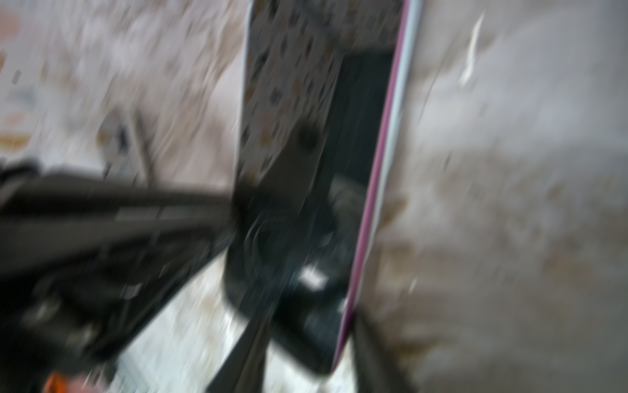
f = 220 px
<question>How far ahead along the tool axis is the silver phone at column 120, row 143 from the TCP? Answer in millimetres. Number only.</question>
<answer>123</answer>
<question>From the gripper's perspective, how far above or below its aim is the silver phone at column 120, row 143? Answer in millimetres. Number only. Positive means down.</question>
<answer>-41</answer>
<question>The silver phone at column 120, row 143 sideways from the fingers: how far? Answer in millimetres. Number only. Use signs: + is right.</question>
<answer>-157</answer>
